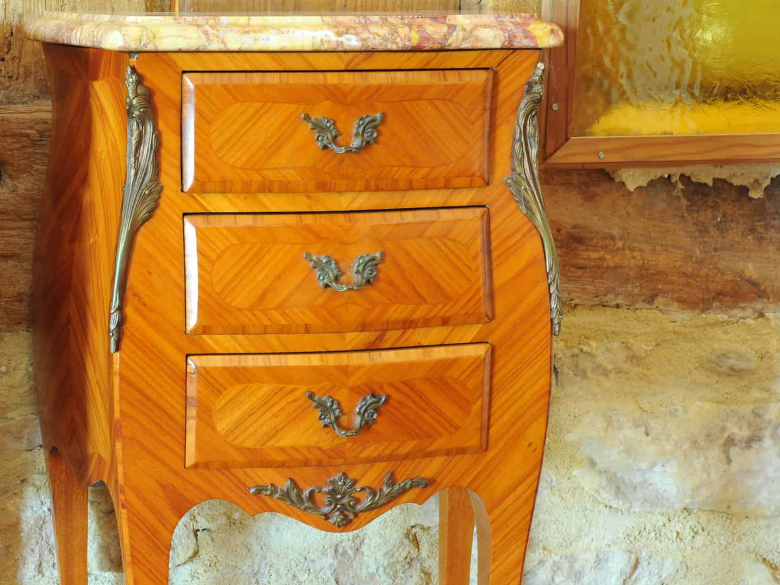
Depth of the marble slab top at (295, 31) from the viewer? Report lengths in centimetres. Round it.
110 cm
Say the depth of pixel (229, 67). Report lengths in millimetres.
1102 mm
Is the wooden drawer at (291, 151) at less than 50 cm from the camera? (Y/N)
N
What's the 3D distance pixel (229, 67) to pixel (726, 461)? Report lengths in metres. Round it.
0.76 m
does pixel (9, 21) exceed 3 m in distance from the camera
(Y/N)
N
